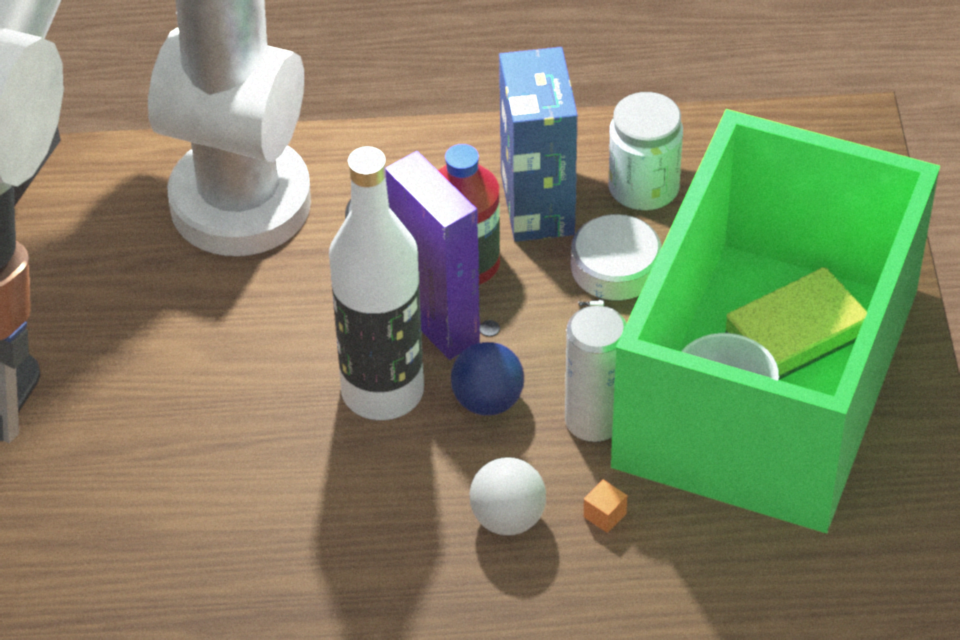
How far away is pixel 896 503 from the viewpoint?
2.219 meters

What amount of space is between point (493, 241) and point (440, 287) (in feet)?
0.382

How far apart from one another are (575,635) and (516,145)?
470 millimetres

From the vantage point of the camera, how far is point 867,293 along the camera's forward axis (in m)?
2.372

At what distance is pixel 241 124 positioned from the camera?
2.290m

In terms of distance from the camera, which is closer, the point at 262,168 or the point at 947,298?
the point at 262,168

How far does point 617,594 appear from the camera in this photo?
7.090ft

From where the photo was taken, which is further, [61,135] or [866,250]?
[61,135]

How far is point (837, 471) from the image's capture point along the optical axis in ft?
7.007

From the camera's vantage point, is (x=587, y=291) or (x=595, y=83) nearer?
(x=587, y=291)

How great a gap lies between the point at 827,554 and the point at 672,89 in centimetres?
141.5

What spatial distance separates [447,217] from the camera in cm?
219.7

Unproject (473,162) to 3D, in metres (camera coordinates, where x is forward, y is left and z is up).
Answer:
(2.294, 0.006, 0.143)

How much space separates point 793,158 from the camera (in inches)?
90.17

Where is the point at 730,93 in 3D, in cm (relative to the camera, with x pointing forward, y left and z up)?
(349.2, -34.7, 31.4)

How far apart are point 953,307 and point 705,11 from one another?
24.71 inches

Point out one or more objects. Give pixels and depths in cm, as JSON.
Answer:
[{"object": "can", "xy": [591, 372], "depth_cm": 218.7}, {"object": "sponge", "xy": [801, 321], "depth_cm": 231.4}]

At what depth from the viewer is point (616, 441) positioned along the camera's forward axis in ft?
7.271
